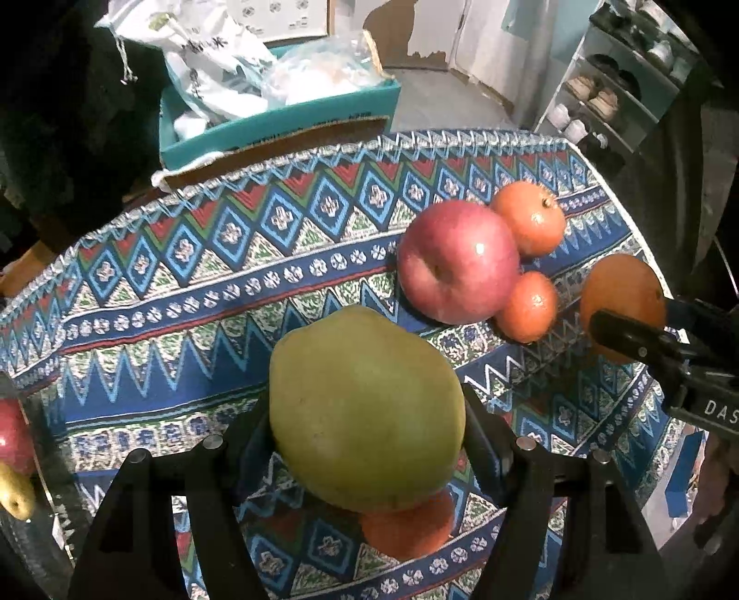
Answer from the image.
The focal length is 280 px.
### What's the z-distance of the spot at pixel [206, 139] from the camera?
25.5 centimetres.

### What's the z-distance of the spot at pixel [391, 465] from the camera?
7.0 centimetres.

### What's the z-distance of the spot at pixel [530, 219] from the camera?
17.3 centimetres.

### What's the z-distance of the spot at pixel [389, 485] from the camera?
7.0 centimetres.

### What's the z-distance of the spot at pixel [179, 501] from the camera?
10.7 centimetres.

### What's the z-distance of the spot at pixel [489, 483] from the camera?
6.6 centimetres.

